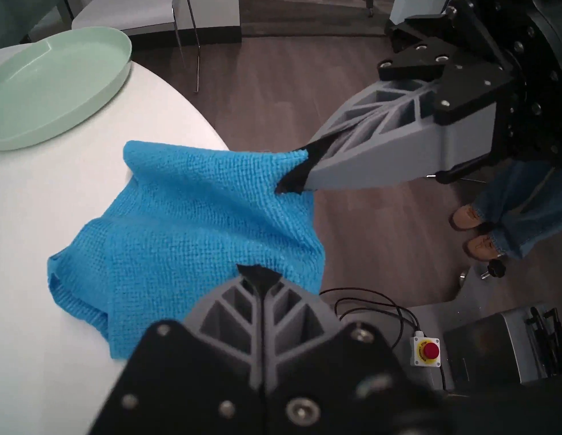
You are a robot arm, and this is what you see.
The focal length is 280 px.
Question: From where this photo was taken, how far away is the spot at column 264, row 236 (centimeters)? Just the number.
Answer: 12.8

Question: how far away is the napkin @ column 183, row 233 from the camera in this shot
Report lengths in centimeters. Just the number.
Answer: 12.5

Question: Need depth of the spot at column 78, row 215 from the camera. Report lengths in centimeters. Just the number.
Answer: 16.3

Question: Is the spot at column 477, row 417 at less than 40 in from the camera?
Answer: Yes.

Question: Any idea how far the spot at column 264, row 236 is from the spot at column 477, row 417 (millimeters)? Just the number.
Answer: 526

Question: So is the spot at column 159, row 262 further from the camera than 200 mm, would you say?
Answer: No.

